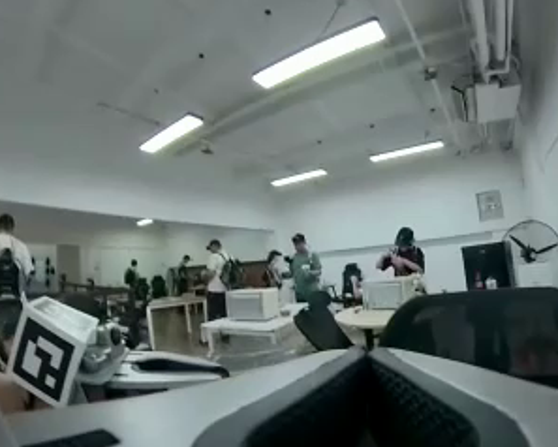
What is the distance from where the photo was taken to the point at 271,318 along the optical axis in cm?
279.2

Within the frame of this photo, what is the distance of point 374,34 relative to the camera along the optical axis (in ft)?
6.086

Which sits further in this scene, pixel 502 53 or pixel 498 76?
pixel 498 76

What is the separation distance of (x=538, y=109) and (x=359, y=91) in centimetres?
245.9

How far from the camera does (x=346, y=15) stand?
8.553 feet

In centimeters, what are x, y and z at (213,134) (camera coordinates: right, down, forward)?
(-123.2, -159.4, 519.1)

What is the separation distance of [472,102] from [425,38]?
1006mm

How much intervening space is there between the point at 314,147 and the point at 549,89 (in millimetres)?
4404

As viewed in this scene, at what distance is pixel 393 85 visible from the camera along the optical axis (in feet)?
11.760

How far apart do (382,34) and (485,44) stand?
886 mm

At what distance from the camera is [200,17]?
278.2 cm

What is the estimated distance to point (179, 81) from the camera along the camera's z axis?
3.921 meters

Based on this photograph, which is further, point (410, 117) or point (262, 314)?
point (410, 117)

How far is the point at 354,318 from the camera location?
2.419 meters

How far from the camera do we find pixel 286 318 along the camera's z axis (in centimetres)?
275.5

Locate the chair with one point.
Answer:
[487,335]

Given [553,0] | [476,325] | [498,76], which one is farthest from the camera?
[498,76]

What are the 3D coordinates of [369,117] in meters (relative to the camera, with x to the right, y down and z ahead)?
(1.482, -1.850, 4.528)
